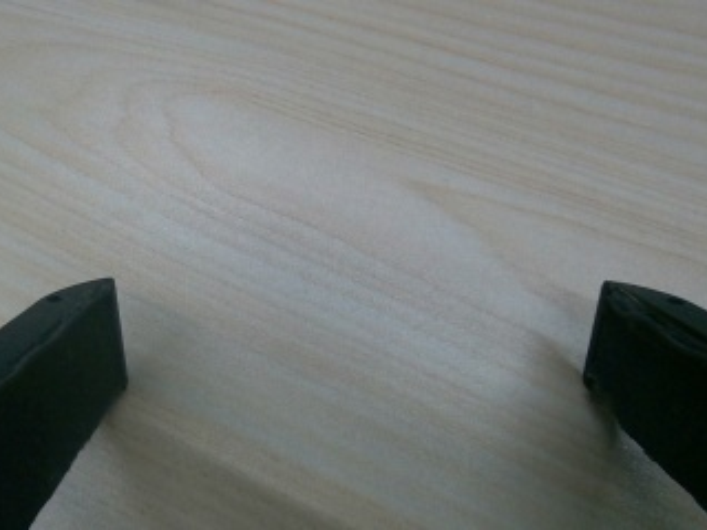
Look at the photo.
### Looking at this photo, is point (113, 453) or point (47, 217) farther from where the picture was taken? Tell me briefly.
Point (47, 217) is further.

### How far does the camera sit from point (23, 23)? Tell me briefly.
Around 13.8 cm.

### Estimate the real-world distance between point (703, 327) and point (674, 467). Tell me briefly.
2.0 cm

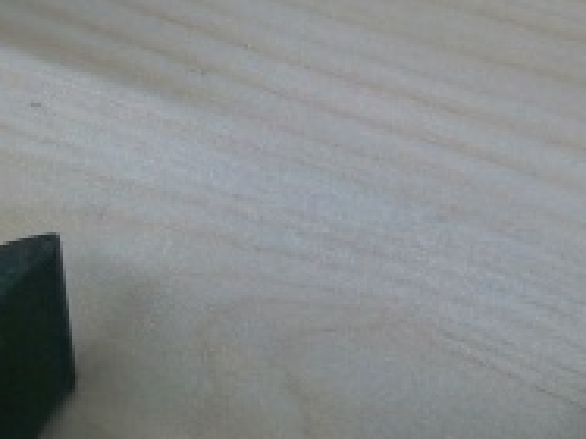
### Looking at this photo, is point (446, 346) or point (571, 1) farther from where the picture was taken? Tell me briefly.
Point (571, 1) is further.

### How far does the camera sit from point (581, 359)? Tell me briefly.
Around 9.6 cm.

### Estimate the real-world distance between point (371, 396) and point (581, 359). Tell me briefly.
3.1 cm

